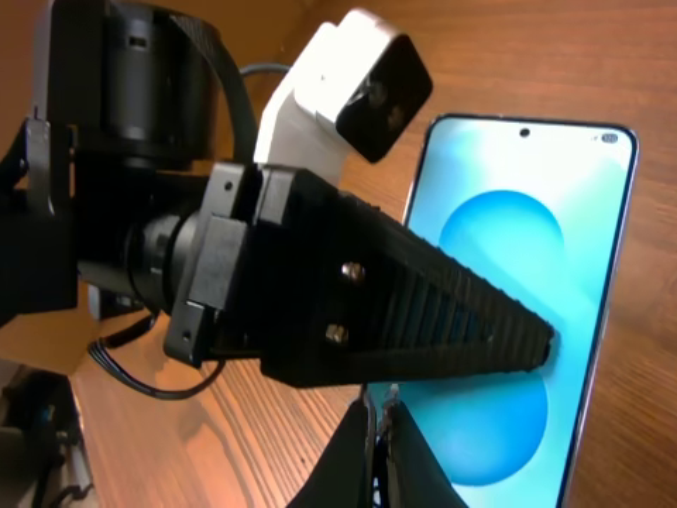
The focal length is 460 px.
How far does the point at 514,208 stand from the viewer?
0.145 metres

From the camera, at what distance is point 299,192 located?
0.138 metres

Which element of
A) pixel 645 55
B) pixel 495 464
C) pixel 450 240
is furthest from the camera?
pixel 645 55

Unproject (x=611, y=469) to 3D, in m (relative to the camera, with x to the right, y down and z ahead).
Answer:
(0.148, 0.117, 0.234)

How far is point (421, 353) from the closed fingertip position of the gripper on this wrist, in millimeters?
49

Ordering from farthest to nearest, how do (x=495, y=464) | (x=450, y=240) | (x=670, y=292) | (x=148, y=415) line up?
(x=148, y=415) > (x=670, y=292) > (x=450, y=240) > (x=495, y=464)

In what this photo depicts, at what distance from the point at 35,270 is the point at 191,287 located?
0.065 m

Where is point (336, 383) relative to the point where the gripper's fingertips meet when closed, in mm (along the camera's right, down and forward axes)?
(-9, 6, 51)

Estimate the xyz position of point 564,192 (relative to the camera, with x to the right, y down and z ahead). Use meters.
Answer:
(0.070, -0.019, 0.136)

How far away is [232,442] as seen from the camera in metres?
0.438

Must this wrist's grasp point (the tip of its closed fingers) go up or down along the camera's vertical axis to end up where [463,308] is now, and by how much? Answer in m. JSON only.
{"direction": "up", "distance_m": 0.018}

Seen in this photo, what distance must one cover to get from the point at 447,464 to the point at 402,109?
129mm

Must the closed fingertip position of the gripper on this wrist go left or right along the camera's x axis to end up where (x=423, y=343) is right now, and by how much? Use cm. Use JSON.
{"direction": "right", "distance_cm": 1.8}

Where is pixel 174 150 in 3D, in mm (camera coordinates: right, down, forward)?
(-67, -43, 194)

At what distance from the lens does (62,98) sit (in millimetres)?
175

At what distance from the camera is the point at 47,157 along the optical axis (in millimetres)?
167

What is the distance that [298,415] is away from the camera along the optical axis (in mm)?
397

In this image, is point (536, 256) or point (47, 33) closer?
point (536, 256)

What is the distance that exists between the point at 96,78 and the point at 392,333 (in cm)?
14.7

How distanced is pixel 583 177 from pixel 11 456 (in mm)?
2518

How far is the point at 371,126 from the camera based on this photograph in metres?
0.173

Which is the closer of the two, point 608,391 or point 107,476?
point 608,391

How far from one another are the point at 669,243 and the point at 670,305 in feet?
0.129

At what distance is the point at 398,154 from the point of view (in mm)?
447

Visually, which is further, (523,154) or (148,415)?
(148,415)

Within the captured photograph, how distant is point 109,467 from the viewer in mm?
560
